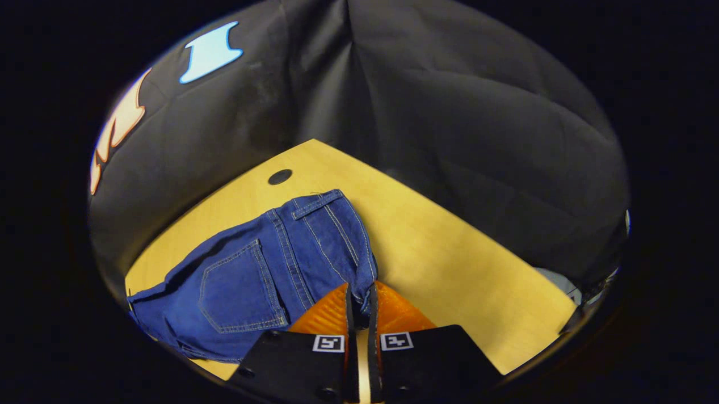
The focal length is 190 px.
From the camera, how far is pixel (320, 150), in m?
0.420 m.
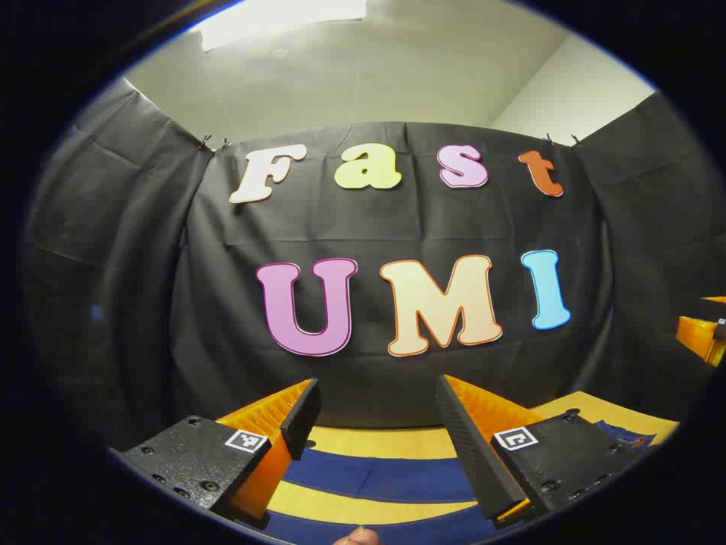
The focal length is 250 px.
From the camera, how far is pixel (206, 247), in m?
0.683 m.
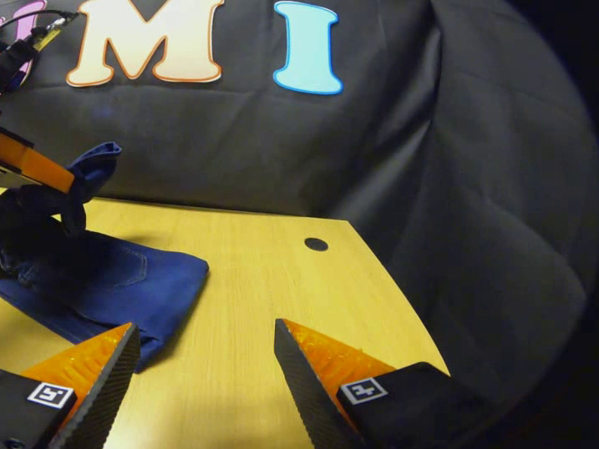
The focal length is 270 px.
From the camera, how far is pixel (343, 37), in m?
0.499 m.
